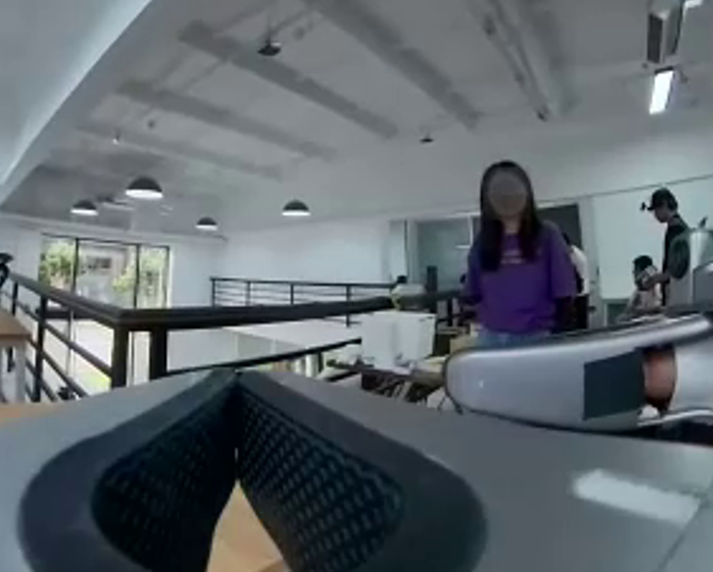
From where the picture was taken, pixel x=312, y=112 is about 519 centimetres away.
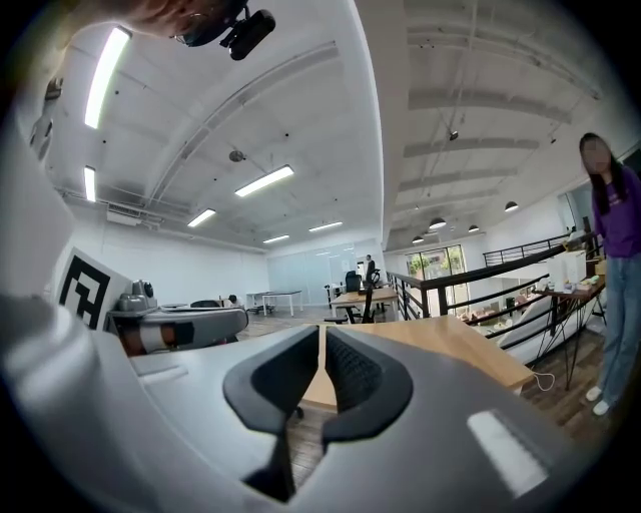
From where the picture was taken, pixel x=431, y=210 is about 528 centimetres away.
